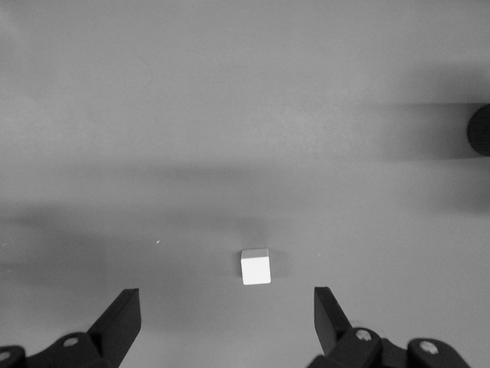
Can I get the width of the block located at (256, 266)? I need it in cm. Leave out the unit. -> 5.3
